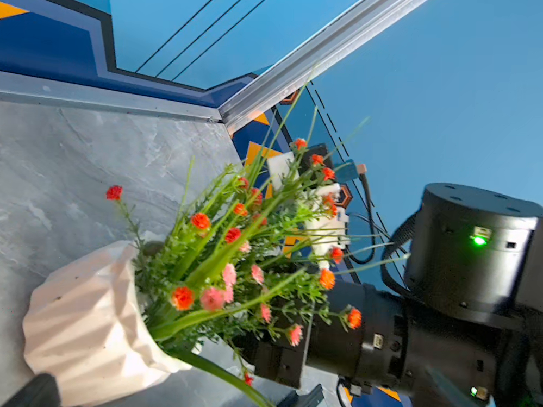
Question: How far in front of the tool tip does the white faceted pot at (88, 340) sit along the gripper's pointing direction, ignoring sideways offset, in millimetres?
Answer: I'd say 87 millimetres.

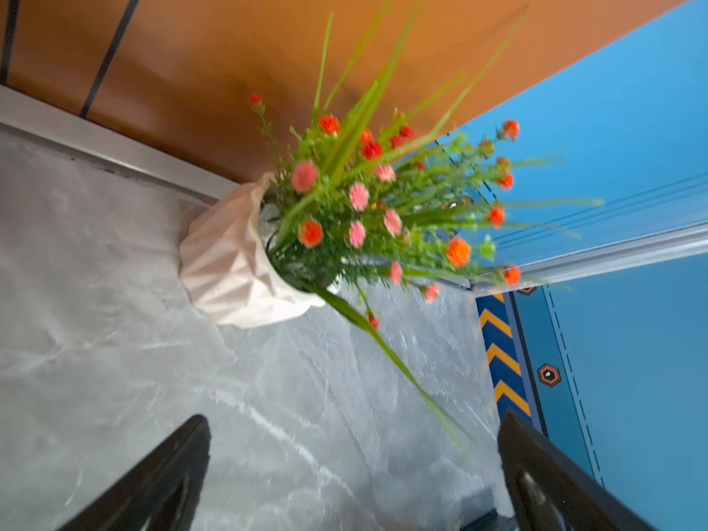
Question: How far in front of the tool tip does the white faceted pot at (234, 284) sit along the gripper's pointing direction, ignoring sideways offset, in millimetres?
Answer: I'd say 89 millimetres.

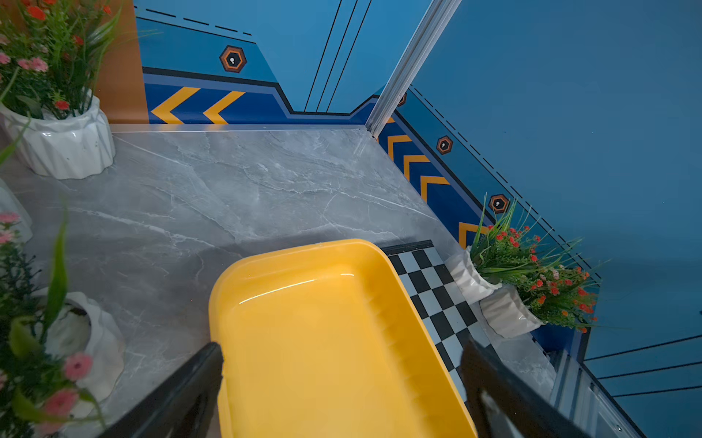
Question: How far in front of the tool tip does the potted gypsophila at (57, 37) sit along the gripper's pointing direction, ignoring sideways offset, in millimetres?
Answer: I'd say 216 millimetres.

